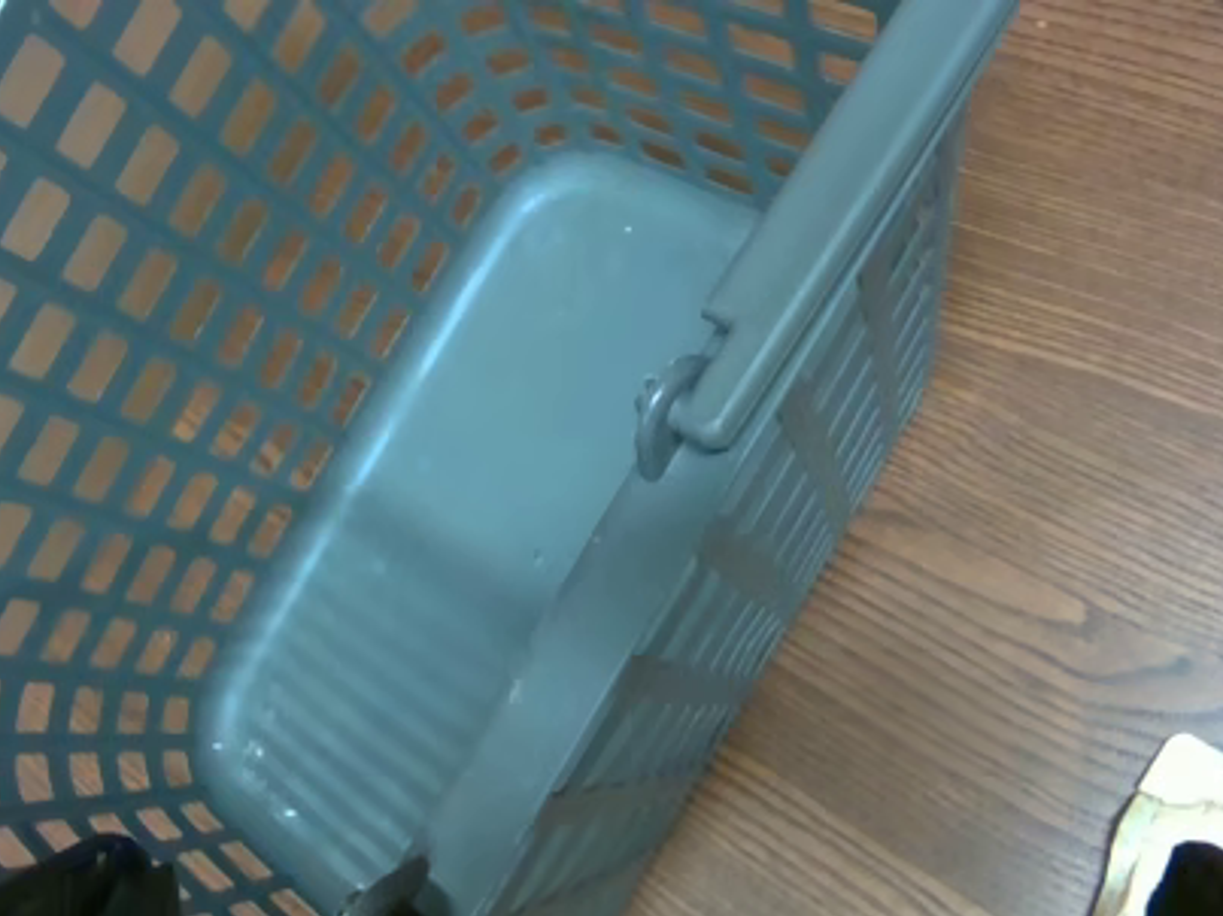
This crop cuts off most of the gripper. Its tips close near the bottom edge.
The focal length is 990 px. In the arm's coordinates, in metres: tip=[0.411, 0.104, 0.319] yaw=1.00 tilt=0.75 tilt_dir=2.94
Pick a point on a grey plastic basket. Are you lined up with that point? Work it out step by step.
Grey plastic basket: at (304, 353)
Spot straight below the gripper: (887, 816)
Offset right in the image ≈ -0.234 m
Offset up in the image ≈ 0.196 m
Image right, in the arm's axes = (cos(yaw), sin(yaw)) = (cos(1.00), sin(1.00)) = (0.540, 0.841)
Image up, in the arm's axes = (-sin(yaw), cos(yaw)) = (-0.841, 0.540)
Move = offset right × image right + offset up × image up = -0.234 × (0.540, 0.841) + 0.196 × (-0.841, 0.540) = (-0.291, -0.091) m
Target = tip + move = (0.411, 0.104) + (-0.291, -0.091) = (0.120, 0.013) m
Length of the move = √((-0.291)² + (-0.091)²) = 0.305 m
Lined up (within 0.02 m)? 0.305 ≥ 0.02, so no
